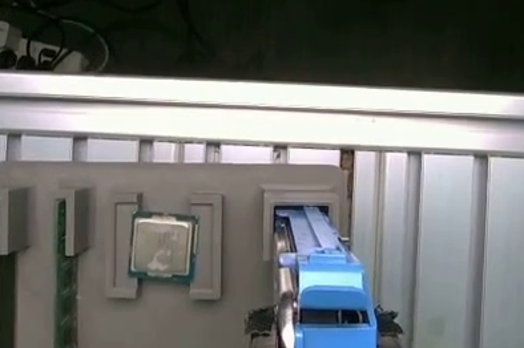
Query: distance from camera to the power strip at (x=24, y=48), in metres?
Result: The depth is 1.110 metres.
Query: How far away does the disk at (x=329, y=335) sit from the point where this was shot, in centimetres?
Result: About 13.3 centimetres.
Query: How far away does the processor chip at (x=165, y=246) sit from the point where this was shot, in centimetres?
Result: It's about 29.0 centimetres away.
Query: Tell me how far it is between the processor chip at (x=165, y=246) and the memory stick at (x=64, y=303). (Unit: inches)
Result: The distance is about 2.5 inches.
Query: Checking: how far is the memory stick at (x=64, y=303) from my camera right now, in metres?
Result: Close to 0.284 metres.
